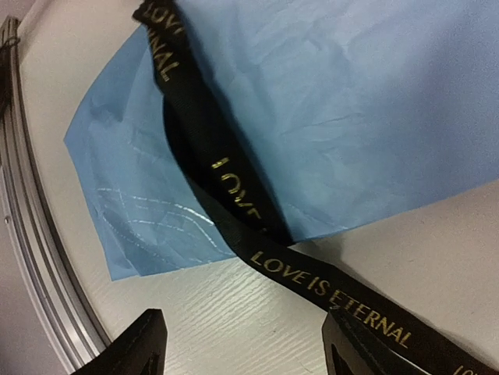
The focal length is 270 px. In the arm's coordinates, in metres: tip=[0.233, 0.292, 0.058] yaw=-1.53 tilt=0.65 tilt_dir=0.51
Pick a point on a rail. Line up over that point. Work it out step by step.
Rail: pixel (39, 258)
Going straight down, the gripper lands at: (282, 284)
Gap right in the image ≈ -0.258 m
Gap up in the image ≈ -0.009 m, after correcting for the viewing angle (in raw pixels, the point is above the landing spot)
Image right, in the arm's axes = (cos(yaw), sin(yaw)) = (cos(-1.53), sin(-1.53)) = (0.041, -0.999)
Image up, in the arm's axes = (-sin(yaw), cos(yaw)) = (0.999, 0.041)
Move = gap right × image right + gap up × image up = -0.258 × (0.041, -0.999) + (-0.009) × (0.999, 0.041) = (-0.020, 0.257) m
New position = tip + move = (0.233, 0.292) + (-0.020, 0.257) = (0.213, 0.549) m
Distance to move = √((-0.020)² + 0.257²) = 0.258 m
Lined up before moving (within 0.02 m)? 0.258 ≥ 0.02, so no
